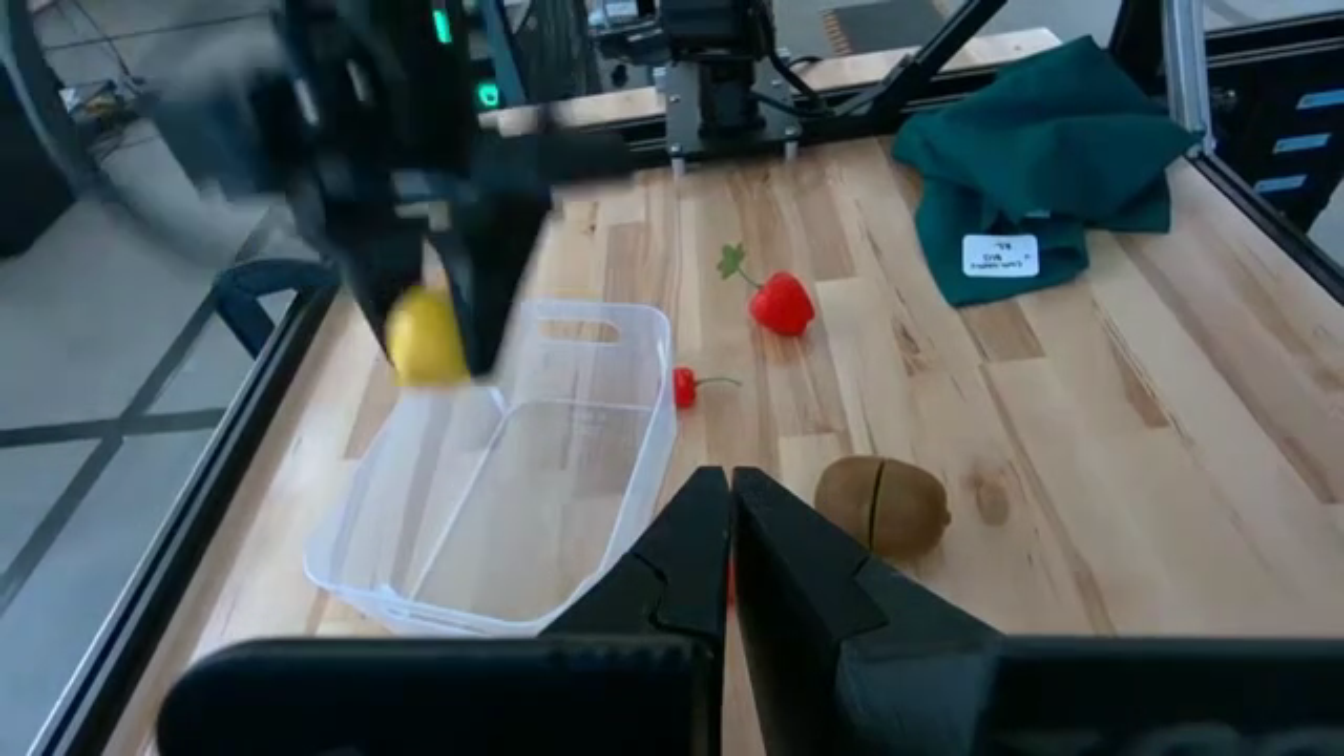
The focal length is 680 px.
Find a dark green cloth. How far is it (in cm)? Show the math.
Pixel: (1057, 145)
Edge pixels: (917, 233), (1163, 110)
Span in the image = √((1163 - 917)² + (233 - 110)²) = 275 px
Actual span ≈ 20.7 cm
Depth = focal length × actual span / span in the image = 680 × 20.7 / 275 = 51.2 cm
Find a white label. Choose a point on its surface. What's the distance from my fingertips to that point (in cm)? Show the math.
Where the fingertips would meet: pixel (740, 503), depth ≈ 11.0 cm
White label: pixel (996, 255), depth ≈ 50.1 cm
Ahead = object depth - fingertip depth = 50.1 - 11.0 = 39.1 cm
Right of the fingertips ≈ 22.6 cm
Down from the fingertips ≈ -11.5 cm
Straight-line distance = √(ahead² + right² + down²) = √(39.1² + 22.6² + (-11.5)²) = 46.6 cm
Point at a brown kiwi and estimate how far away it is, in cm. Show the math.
Pixel: (878, 496)
Edge pixels: (824, 474), (941, 533)
Span in the image = √((941 - 824)² + (533 - 474)²) = 131 px
Actual span ≈ 6.3 cm
Depth = focal length × actual span / span in the image = 680 × 6.3 / 131 = 32.7 cm
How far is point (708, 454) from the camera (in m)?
0.425
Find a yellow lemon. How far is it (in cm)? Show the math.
Pixel: (427, 358)
Edge pixels: (410, 289), (433, 385)
Span in the image = √((433 - 410)² + (385 - 289)²) = 99 px
Actual span ≈ 4.2 cm
Depth = focal length × actual span / span in the image = 680 × 4.2 / 99 = 28.8 cm
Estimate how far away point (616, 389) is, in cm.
47.2
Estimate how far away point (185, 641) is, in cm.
38.6
